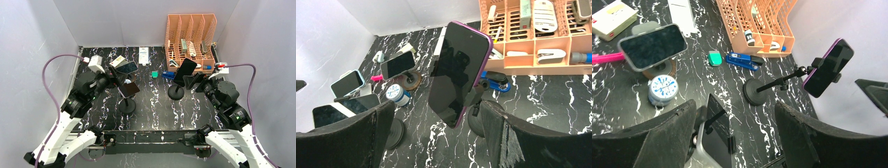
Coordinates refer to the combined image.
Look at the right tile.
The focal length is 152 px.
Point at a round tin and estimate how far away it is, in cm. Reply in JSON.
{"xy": [662, 89], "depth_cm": 36.2}
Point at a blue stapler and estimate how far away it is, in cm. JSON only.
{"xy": [744, 60], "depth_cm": 58.6}
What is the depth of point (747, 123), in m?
0.54
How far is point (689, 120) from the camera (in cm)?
12.9
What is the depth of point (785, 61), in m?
0.80
